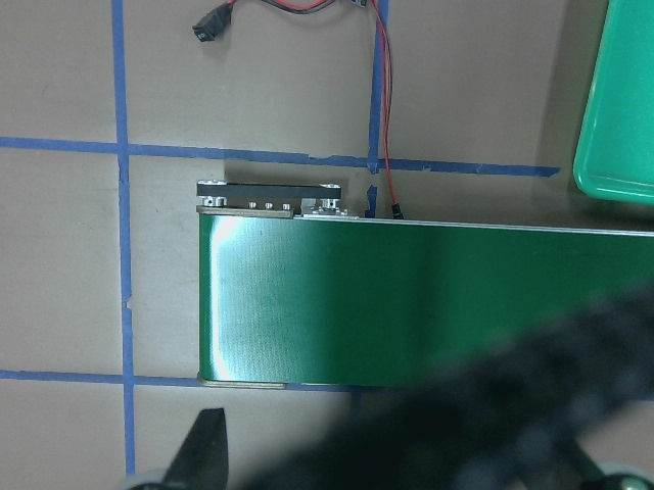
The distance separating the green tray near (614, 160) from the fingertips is 43.3 cm.
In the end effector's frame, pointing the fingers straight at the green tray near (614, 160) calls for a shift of 27.0 cm to the right and 11.0 cm up.
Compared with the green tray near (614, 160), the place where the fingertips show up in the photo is lower.
